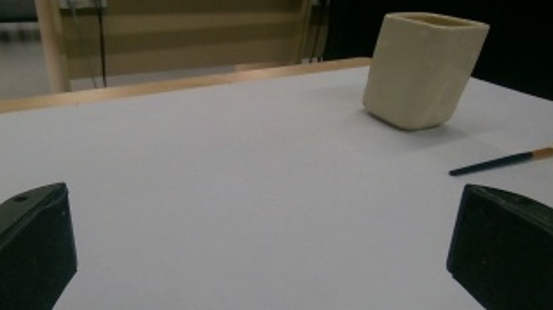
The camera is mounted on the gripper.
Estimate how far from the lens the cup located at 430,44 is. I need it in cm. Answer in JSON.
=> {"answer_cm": 36.2}
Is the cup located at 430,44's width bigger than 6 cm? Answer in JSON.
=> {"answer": true}
